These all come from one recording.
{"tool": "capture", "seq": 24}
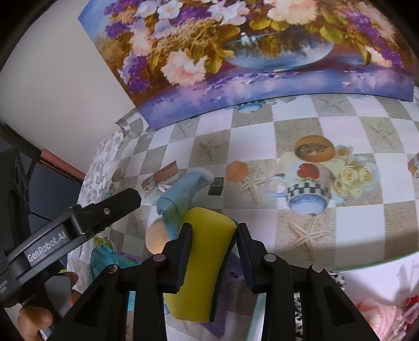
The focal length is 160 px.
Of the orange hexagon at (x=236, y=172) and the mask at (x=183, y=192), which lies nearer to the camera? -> the mask
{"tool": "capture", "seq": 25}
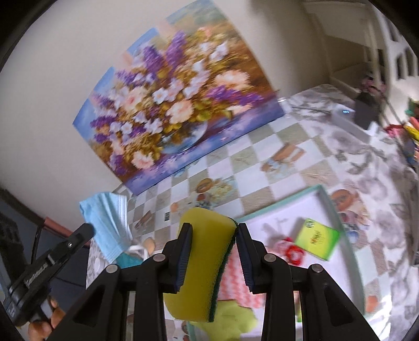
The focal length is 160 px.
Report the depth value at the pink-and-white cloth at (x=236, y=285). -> ~21.3 centimeters
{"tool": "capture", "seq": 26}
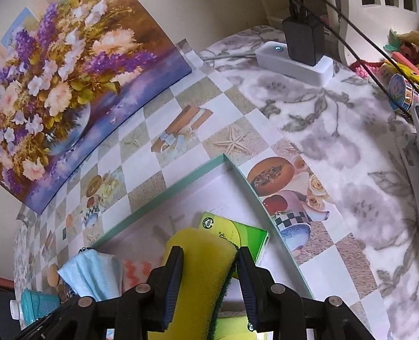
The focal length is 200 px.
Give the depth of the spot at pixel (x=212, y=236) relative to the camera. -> ~11.2 centimeters
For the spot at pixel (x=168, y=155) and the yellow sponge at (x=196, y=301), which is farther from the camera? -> the spot at pixel (x=168, y=155)
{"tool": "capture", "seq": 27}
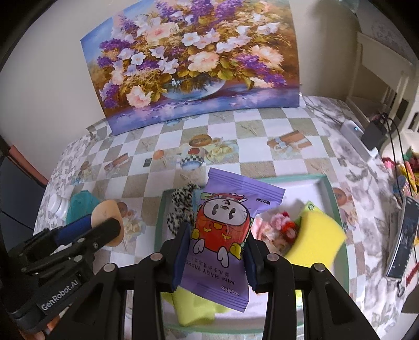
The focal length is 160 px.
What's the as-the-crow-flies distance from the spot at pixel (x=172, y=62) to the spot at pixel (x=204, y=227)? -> ~40.4 centimeters
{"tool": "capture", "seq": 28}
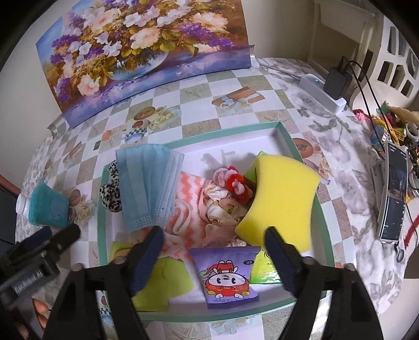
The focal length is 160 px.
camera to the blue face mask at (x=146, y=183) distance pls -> ~15.0 centimeters
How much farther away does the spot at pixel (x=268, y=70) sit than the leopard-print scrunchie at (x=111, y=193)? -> ~15.7 centimeters
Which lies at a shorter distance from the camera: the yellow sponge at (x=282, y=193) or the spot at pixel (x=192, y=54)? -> the yellow sponge at (x=282, y=193)
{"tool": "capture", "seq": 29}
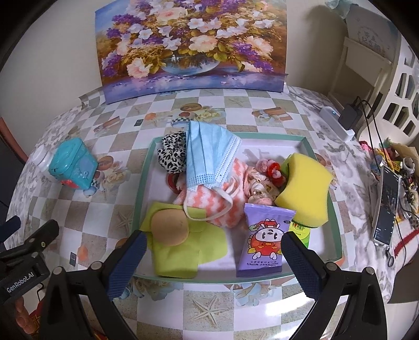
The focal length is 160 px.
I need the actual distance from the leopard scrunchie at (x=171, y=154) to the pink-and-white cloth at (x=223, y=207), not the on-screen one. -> ~10.2 centimeters
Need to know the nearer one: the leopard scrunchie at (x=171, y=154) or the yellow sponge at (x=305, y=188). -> the yellow sponge
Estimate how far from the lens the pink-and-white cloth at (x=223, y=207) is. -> ~21.6 centimeters
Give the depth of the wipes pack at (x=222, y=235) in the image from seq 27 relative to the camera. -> ~9.6 centimeters
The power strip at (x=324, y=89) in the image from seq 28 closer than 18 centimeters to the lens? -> no
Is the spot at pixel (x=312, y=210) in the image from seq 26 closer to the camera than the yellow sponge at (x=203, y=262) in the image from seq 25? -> no
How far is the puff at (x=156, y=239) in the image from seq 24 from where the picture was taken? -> ~19.2 centimeters
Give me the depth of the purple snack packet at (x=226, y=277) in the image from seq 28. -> ~12.5 centimeters
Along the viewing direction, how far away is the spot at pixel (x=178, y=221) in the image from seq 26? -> ~21.4 centimeters
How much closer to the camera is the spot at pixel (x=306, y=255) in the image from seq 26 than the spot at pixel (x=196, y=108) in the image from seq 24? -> 13.0 centimeters
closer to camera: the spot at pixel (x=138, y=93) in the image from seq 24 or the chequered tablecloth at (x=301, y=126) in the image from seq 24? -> the chequered tablecloth at (x=301, y=126) in the image from seq 24
